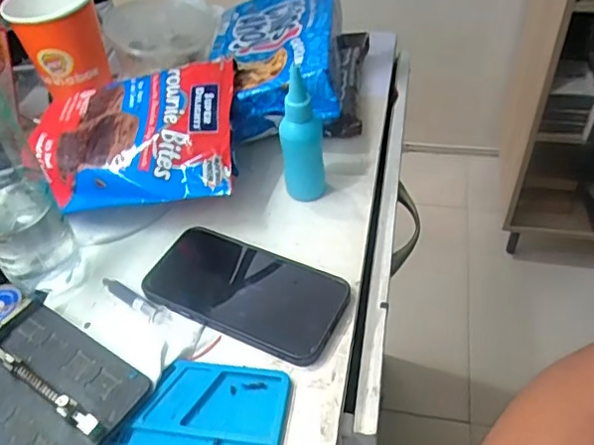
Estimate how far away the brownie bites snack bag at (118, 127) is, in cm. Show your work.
Edges: (28, 143), (230, 120)
Actual size across the line of sight ≈ 18.1 cm
Size in the image = √((230 − 28)² + (143 − 120)²) = 203 px
Focal length ≈ 560 px
Depth = focal length × actual size ÷ size in the image = 560 × 18.1 ÷ 203 = 49.9 cm
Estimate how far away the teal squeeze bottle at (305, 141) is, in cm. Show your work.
Edges: (295, 63), (305, 202)
Actual size across the line of sight ≈ 11.3 cm
Size in the image = √((305 − 295)² + (202 − 63)²) = 139 px
Depth = focal length × actual size ÷ size in the image = 560 × 11.3 ÷ 139 = 45.5 cm
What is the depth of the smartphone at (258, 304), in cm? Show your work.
Edges: (163, 255), (334, 331)
Actual size across the line of sight ≈ 13.9 cm
Size in the image = √((334 − 163)² + (331 − 255)²) = 187 px
Depth = focal length × actual size ÷ size in the image = 560 × 13.9 ÷ 187 = 41.6 cm
